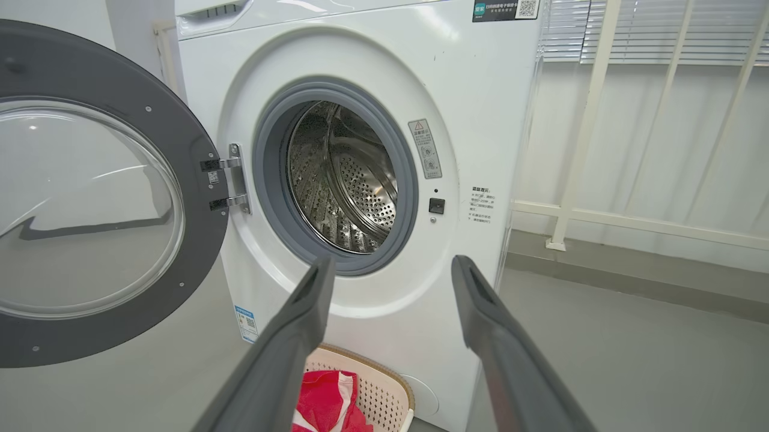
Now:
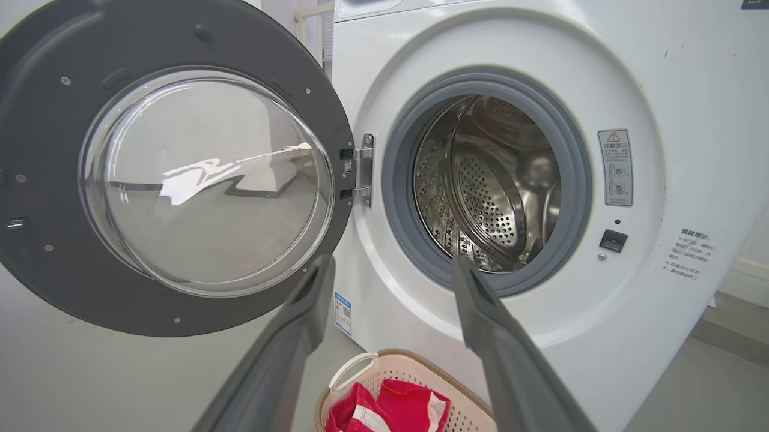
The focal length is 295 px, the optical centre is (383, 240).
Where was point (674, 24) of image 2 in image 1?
[434, 36]
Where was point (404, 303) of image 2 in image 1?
hidden
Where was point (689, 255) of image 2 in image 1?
[481, 205]
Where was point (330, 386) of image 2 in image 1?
hidden
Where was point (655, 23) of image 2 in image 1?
[423, 36]
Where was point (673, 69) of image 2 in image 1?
[440, 69]
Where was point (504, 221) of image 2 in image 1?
[387, 209]
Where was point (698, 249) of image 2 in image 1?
[485, 200]
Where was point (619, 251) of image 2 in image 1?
[442, 213]
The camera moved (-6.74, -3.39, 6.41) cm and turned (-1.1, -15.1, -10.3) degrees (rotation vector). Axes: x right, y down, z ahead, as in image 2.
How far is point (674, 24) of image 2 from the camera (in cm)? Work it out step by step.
In image 1: (434, 36)
Lens distortion: too large to triangulate
Depth ≈ 23.8 cm
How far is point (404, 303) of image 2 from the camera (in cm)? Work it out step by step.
In image 1: hidden, so can't triangulate
Depth ≈ 58.6 cm
